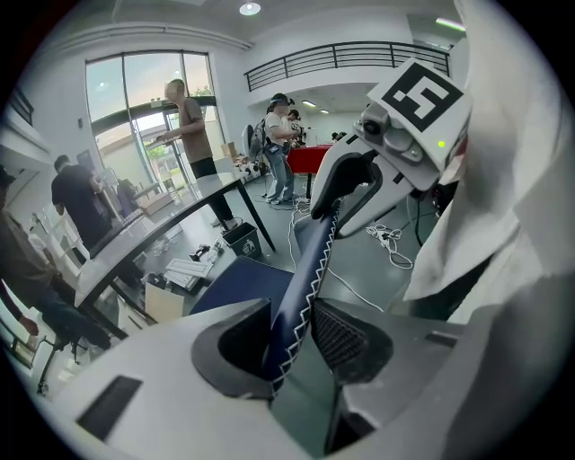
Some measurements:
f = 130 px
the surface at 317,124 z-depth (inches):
224.9
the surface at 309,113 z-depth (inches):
216.7
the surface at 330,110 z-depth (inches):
196.3
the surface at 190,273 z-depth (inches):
41.0
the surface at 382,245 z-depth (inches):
46.9
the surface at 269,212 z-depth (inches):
79.0
